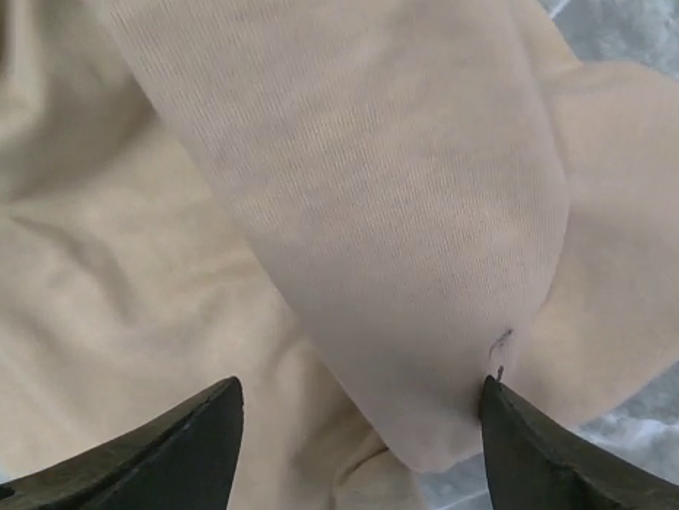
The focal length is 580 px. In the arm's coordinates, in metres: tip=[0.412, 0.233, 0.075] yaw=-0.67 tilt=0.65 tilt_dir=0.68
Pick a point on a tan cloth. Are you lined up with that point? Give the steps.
Tan cloth: pixel (466, 202)
Spot straight below the gripper: (347, 359)
Error right in the picture ≈ 0.035 m
Error up in the picture ≈ 0.048 m
Picture right, in the arm's axes = (cos(yaw), sin(yaw)) = (cos(-0.67), sin(-0.67)) = (0.784, -0.621)
Picture up, in the arm's axes = (-sin(yaw), cos(yaw)) = (0.621, 0.784)
Move = error right * picture right + error up * picture up = 0.035 * (0.784, -0.621) + 0.048 * (0.621, 0.784) = (0.057, 0.016) m
New position = tip + move = (0.412, 0.233) + (0.057, 0.016) = (0.469, 0.249) m
Distance to move = sqrt(0.057^2 + 0.016^2) = 0.059 m
Lined up (within 0.02 m)? 0.059 >= 0.02, so no
